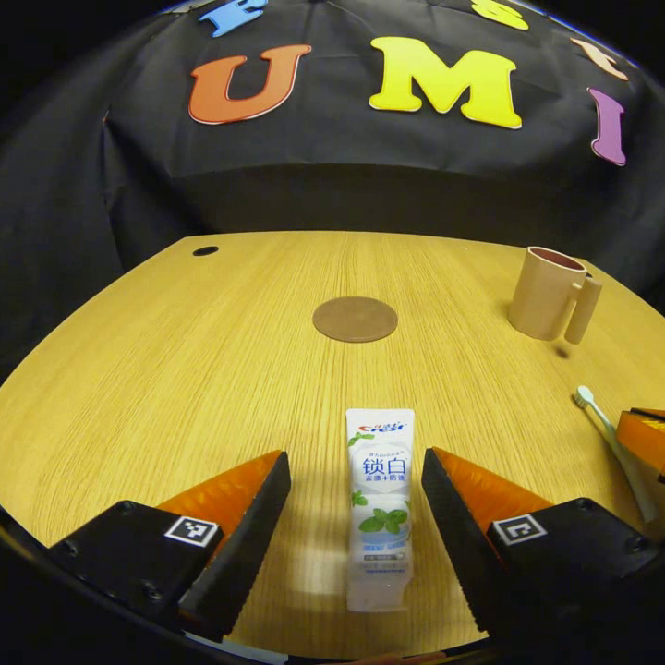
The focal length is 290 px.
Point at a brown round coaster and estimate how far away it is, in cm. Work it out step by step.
Pixel: (352, 320)
Edge pixels: (313, 319), (396, 319)
Size in pixels = 396 - 313 = 83 px
Actual size: about 9.3 cm
Depth = focal length * actual size / size in pixels = 290 * 9.3 / 83 = 32.5 cm
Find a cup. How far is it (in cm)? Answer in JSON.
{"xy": [558, 284], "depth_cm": 25.0}
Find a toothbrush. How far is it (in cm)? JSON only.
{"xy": [582, 398], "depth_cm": 21.5}
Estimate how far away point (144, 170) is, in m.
0.419
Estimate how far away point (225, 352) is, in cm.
26.7
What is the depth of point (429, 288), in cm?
40.8
